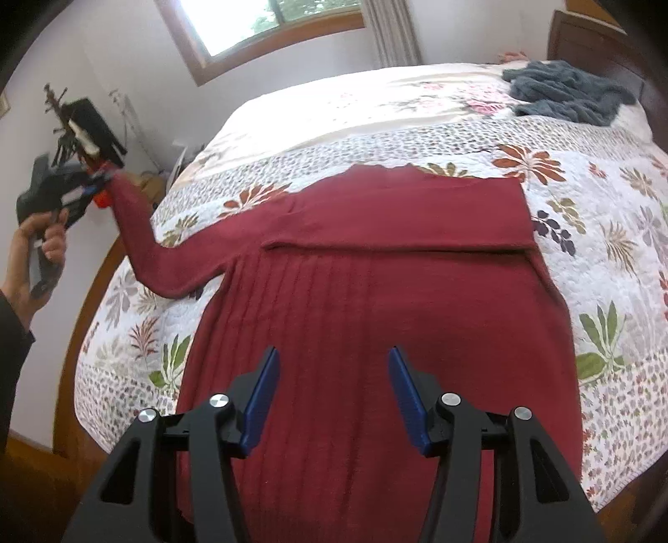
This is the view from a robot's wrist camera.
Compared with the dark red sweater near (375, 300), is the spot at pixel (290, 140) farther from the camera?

Yes

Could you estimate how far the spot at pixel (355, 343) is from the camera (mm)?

267

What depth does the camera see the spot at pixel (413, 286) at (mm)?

286

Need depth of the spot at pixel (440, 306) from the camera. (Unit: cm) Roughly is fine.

26

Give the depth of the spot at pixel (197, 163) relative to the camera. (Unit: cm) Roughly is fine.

86

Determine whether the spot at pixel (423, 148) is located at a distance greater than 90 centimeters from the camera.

No

